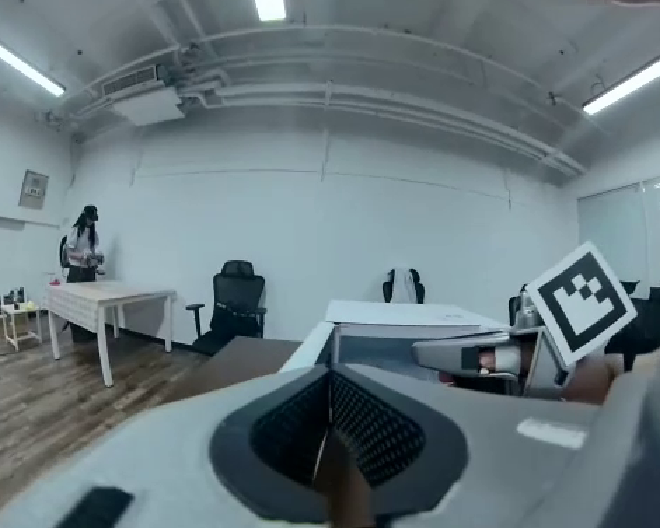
the surface at x=495, y=227 distance to camera - 7.5 feet
true distance the surface at x=346, y=136 to the surface at x=495, y=227 - 7.0 feet
the surface at x=205, y=184 range from camera - 7.1 feet
farther from lens, the surface at x=161, y=177 or the surface at x=498, y=123 - the surface at x=161, y=177
lens-to-surface at x=271, y=293 distance - 7.1 feet
